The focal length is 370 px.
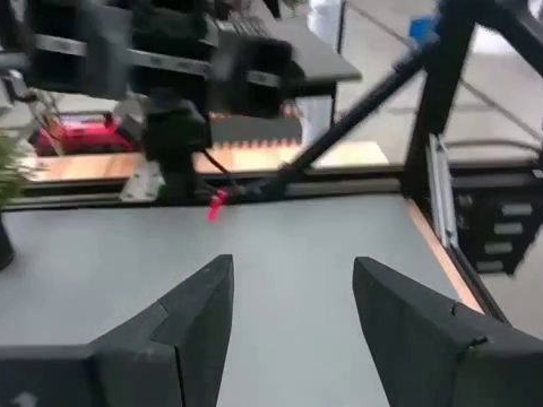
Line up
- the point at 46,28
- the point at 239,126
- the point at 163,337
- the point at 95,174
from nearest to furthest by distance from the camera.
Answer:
the point at 163,337 < the point at 46,28 < the point at 95,174 < the point at 239,126

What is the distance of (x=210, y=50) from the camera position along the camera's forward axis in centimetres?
27.1

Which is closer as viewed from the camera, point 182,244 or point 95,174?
point 182,244

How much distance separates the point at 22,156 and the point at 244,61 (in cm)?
30.5

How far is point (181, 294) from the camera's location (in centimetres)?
7.8

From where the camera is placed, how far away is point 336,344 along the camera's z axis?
1.218 ft

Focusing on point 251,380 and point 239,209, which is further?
point 239,209

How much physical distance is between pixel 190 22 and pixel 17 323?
14.31 inches

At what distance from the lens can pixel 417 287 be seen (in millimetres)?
83

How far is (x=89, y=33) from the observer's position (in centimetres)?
23.5

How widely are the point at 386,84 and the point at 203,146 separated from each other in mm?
255

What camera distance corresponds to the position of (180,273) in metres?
0.45

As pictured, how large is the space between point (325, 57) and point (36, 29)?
0.78 metres

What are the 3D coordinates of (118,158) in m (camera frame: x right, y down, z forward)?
(-0.272, -0.079, 0.641)

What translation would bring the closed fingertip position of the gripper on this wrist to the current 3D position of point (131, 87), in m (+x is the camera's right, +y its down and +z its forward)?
(-0.112, -0.107, 0.162)

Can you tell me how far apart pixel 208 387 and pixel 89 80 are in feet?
0.77

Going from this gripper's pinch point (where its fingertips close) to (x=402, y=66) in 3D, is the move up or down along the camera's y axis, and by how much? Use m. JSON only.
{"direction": "up", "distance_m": 0.188}

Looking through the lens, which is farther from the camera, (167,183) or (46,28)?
(167,183)

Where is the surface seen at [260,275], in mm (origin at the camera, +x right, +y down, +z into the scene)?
(-13, 87, 443)

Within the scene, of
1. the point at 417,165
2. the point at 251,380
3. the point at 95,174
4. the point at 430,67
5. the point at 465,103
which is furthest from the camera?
the point at 465,103

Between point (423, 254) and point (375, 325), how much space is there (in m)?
0.42

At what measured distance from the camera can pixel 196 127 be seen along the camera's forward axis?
481mm

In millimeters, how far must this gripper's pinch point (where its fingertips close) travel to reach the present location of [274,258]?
358

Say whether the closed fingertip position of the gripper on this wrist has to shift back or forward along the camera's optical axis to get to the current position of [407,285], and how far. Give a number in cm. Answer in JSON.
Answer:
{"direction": "back", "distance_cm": 2.5}

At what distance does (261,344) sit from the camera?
1.217 ft

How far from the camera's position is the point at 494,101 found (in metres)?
2.80

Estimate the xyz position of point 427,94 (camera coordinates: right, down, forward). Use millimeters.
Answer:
(197, -138, 469)
